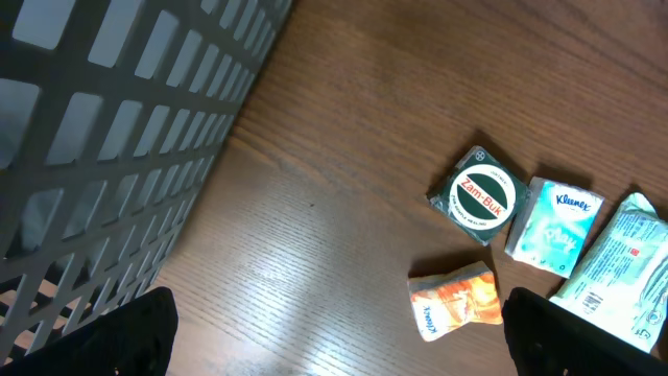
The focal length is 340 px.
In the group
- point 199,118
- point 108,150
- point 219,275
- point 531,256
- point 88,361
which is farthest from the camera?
point 219,275

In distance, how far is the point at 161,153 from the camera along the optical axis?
182 mm

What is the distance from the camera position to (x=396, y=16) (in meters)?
0.30

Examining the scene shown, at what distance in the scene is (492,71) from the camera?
0.30 m

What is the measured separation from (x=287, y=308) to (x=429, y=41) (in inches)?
11.27

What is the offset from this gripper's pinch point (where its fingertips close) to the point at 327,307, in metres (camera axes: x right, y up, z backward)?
(-0.008, -0.084, -0.240)

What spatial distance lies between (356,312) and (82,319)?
0.22 metres

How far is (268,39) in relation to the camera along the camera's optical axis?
270 mm

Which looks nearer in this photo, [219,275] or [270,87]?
[270,87]

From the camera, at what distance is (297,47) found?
0.31 metres

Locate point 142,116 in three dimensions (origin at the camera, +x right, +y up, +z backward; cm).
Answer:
(-8.3, 3.1, -14.4)

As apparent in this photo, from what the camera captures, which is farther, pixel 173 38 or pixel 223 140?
pixel 223 140

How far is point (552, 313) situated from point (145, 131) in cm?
16.7

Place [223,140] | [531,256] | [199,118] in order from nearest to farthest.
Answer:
[199,118]
[531,256]
[223,140]

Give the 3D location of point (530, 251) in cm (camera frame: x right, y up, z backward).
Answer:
(16.6, -5.3, -28.6)

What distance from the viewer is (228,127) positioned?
0.29 meters

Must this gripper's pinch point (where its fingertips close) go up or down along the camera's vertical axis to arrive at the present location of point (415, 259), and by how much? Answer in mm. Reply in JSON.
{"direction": "down", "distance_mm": 34}

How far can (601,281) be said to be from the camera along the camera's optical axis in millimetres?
288

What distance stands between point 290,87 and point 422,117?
0.12 m

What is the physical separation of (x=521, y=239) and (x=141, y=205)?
0.29 m

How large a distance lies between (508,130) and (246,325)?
31.5cm

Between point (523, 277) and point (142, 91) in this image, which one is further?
point (523, 277)

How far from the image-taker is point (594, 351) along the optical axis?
63 millimetres

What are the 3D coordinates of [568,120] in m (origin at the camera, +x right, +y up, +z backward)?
(0.209, 0.061, -0.302)

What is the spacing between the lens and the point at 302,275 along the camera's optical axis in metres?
0.33

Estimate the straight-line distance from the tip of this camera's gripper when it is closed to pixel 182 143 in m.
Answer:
0.16

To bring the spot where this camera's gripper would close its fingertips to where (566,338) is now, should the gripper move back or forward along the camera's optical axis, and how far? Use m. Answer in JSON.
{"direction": "back", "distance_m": 0.027}
